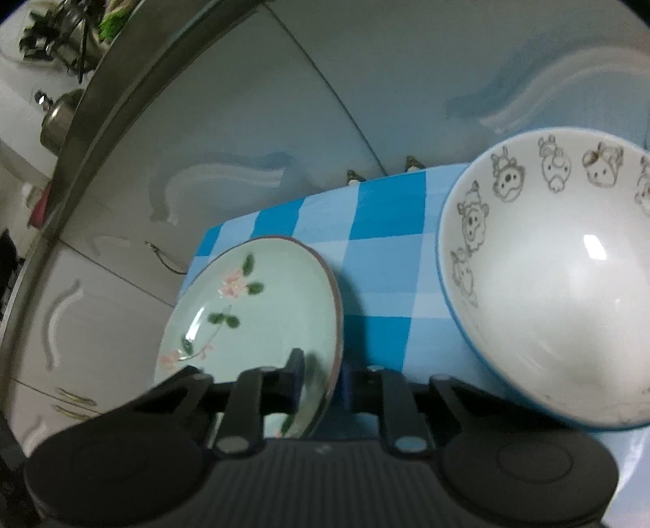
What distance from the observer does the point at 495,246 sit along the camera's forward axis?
11.3 centimetres

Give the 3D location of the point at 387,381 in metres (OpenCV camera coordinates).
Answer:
(0.019, 0.030, 0.087)

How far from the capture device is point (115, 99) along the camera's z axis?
15.4 cm

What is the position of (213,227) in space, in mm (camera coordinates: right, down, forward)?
(-134, -68, 342)

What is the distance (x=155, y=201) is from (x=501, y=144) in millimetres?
352

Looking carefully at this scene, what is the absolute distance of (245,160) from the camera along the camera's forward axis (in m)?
0.231

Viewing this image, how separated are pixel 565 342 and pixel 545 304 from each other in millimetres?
20

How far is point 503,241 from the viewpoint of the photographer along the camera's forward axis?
11.4 cm

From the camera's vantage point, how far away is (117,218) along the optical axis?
368 mm

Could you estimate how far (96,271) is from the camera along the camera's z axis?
0.612 meters

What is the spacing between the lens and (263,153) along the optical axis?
0.721 ft

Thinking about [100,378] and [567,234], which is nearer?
[567,234]

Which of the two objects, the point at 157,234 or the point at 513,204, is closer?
the point at 513,204

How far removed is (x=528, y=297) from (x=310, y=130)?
171mm

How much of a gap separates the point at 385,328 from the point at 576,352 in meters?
0.097

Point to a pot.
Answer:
(61, 118)

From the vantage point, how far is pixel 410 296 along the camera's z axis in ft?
0.509

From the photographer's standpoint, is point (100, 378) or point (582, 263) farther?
point (100, 378)
